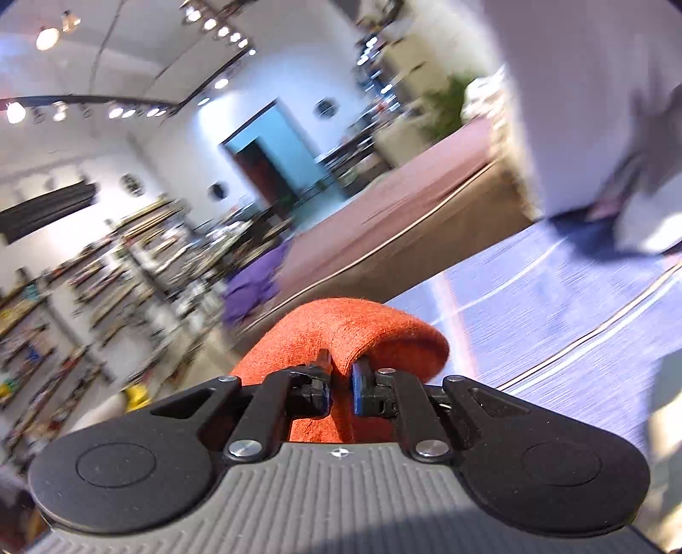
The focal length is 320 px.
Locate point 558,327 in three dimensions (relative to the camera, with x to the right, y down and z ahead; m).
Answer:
(0.232, 0.051, 0.283)

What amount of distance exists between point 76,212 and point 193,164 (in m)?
2.310

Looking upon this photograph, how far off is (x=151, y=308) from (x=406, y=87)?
11.602 ft

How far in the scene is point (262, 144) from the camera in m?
4.671

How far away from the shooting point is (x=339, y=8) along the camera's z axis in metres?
2.505

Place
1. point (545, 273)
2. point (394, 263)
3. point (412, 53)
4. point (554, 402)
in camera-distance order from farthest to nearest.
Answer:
point (412, 53) → point (394, 263) → point (545, 273) → point (554, 402)

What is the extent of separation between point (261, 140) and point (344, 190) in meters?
1.615

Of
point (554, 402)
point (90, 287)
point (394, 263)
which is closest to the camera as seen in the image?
point (554, 402)

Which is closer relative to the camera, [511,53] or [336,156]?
[511,53]

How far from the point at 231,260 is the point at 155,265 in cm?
137.1

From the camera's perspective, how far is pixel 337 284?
0.939 m

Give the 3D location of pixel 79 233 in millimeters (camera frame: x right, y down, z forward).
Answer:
(-3052, -534, 2711)

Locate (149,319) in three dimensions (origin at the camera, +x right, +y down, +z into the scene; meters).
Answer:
(-2.251, 0.465, 3.187)

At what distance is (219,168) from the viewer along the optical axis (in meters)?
4.725

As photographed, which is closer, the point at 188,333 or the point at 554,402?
the point at 554,402

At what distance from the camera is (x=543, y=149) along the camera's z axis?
0.243 m

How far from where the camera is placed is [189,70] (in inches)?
141.64

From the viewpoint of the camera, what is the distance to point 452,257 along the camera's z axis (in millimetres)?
915

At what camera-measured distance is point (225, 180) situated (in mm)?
4818

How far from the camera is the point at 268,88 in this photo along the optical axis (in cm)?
419.4

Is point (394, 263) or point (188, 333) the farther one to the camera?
point (188, 333)

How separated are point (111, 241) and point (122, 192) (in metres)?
1.017

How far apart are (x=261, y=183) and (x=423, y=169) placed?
4.296 meters
